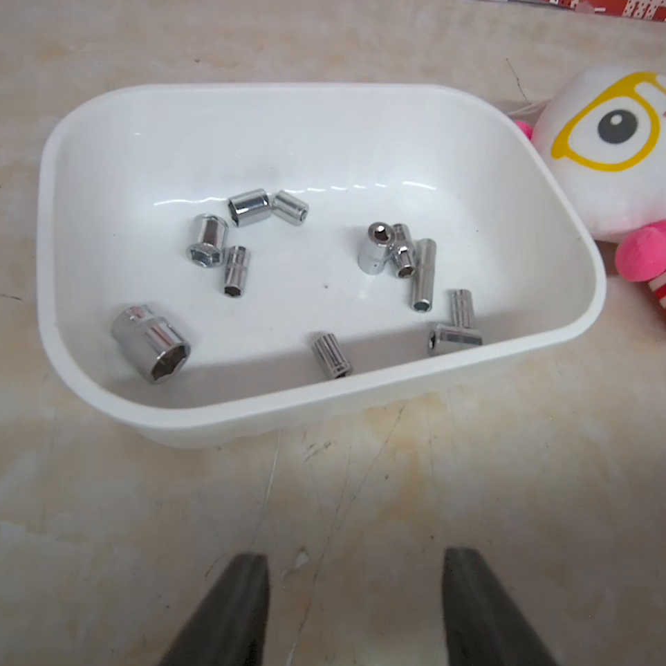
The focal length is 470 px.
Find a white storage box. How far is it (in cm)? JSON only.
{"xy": [330, 137], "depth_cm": 27.8}
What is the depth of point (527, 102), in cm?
41.9
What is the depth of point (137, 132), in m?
0.234
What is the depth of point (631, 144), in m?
0.278
